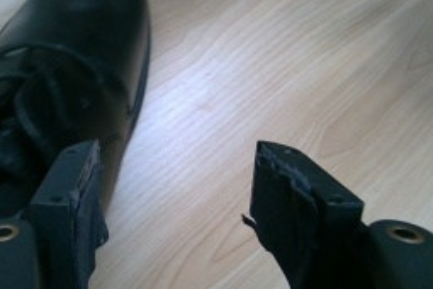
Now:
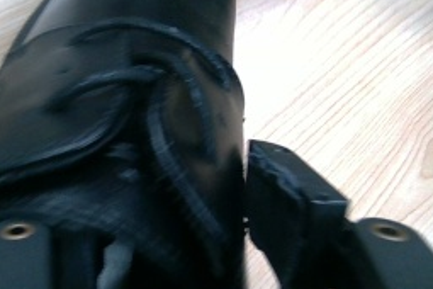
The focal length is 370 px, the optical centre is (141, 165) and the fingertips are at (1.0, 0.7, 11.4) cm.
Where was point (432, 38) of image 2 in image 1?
[334, 45]
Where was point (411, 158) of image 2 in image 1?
[310, 142]
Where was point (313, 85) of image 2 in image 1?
[227, 86]
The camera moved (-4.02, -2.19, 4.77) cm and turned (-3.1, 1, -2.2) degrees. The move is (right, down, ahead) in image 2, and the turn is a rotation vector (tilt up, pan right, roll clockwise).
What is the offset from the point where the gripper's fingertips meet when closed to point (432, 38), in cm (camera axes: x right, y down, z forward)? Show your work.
Match in image 1: (334, 45)
Lens distortion: small
Without the rotation = (334, 45) rotated by (3.1, -1, 2.2) degrees = (334, 31)
Parallax in x = 334 − 432 = -98 px
Pixels from centre = 334 − 141 = 193 px
Depth = (focal length × move right − pixels from centre × move ahead) / parallax = (370 × (-4.02) − 193 × 4.77) / (-98) = (-1487.4 − 920.61) / (-98) = -2408.01 / (-98) = 24.6 cm
Right of the camera ≈ 19.6 cm
Down from the camera ≈ -8.5 cm
Offset = (right, down, depth) − fingertips = (19.6, -8.5, 24.6) − (1.0, 0.7, 11.4) = (18.6, -9.2, 13.2) cm
Between the fingers? no
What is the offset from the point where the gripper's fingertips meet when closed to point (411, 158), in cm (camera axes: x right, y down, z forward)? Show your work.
Match in image 1: (310, 142)
Lens distortion: small
Without the rotation = (310, 142) rotated by (3.1, -1, 2.2) degrees = (304, 128)
Parallax in x = 304 − 411 = -107 px
Pixels from centre = 304 − 141 = 163 px
Depth = (focal length × move right − pixels from centre × move ahead) / parallax = (370 × (-4.02) − 163 × 4.77) / (-107) = (-1487.4 − 777.51) / (-107) = -2264.91 / (-107) = 21.2 cm
Right of the camera ≈ 15.7 cm
Down from the camera ≈ -0.4 cm
Offset = (right, down, depth) − fingertips = (15.7, -0.4, 21.2) − (1.0, 0.7, 11.4) = (14.7, -1.1, 9.8) cm
Between the fingers? no
